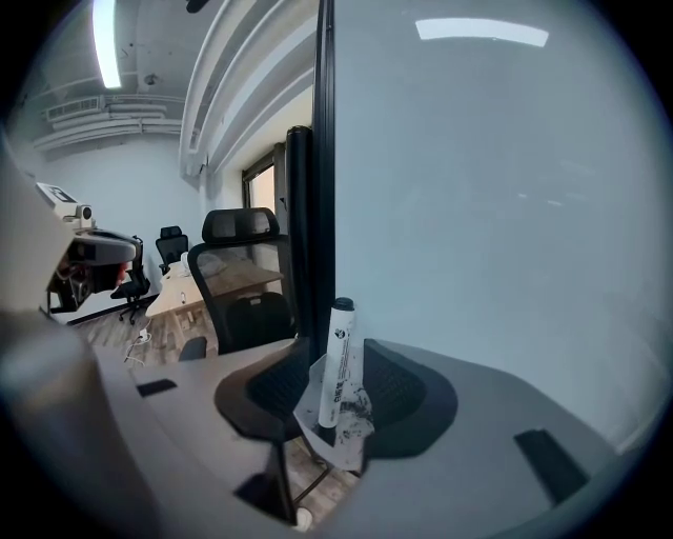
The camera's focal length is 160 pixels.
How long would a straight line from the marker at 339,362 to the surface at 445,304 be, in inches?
~3.1 inches

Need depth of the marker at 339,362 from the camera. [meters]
Somewhere near 0.101 meters.

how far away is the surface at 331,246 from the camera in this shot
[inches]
Looks like 4.4 inches.

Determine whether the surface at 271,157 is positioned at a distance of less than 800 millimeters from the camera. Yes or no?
no

